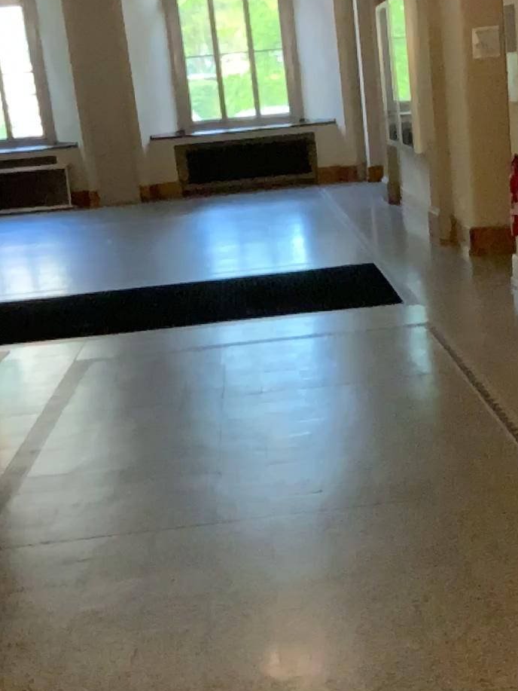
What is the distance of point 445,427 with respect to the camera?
16.2 ft

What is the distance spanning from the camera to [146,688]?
310 centimetres

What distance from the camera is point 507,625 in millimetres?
3187

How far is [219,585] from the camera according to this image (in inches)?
145

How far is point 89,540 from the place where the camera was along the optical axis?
4186 mm

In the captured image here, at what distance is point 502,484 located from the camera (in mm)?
4242
